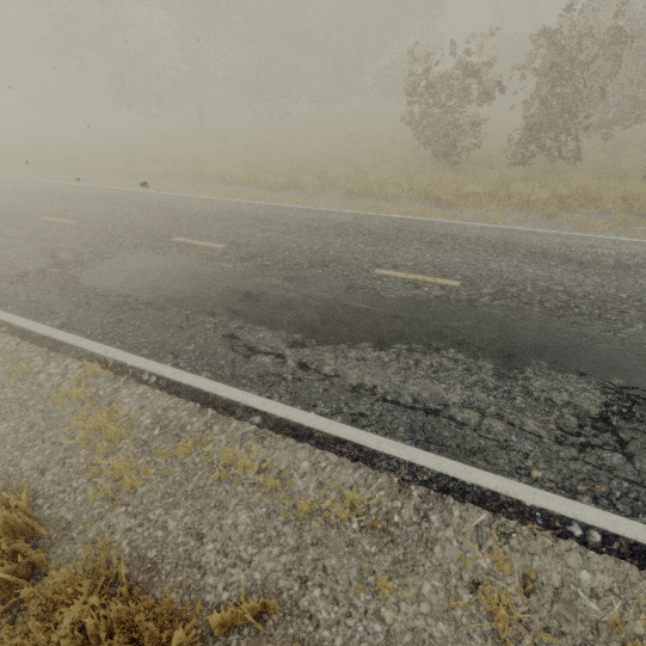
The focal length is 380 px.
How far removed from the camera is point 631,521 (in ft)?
10.4

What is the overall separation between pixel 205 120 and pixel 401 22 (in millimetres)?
16756

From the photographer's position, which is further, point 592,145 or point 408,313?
point 592,145

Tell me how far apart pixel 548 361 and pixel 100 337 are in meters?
6.29

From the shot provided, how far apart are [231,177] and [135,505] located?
1338 cm

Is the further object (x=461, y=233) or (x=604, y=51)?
(x=604, y=51)

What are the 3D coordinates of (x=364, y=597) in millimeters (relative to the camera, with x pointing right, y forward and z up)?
(322, 2903, -2118)

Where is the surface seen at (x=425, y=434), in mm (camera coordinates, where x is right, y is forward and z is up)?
(1076, 3990, -1167)

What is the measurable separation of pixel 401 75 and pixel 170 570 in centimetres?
3142

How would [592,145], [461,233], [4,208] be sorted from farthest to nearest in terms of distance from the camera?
[592,145]
[4,208]
[461,233]

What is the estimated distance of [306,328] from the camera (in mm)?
5635

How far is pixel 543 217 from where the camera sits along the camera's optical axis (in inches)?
394

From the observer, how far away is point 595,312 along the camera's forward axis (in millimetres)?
5610

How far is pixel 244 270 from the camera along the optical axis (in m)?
7.36

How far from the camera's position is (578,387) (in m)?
4.38

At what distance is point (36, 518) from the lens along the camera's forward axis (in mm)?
3551

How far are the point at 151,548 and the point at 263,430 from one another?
1.50 metres

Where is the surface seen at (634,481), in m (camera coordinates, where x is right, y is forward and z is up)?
(2.81, 3.43, -1.43)

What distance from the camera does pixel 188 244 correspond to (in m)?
8.64

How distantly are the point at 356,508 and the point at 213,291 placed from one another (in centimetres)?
452

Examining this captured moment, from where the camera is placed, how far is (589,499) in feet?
10.9

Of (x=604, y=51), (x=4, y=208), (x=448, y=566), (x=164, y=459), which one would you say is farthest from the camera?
(x=4, y=208)

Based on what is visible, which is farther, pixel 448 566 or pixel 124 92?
pixel 124 92
